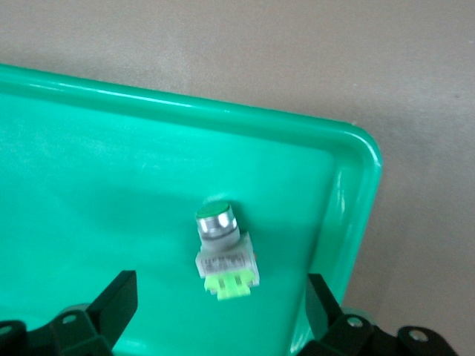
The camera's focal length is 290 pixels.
Is the green tray at pixel (110,164) inside 22cm of the manipulator's finger tips? (Y/N)
Y

Is the green button at pixel (223,251) inside 5cm of the manipulator's finger tips? (Y/N)
Y

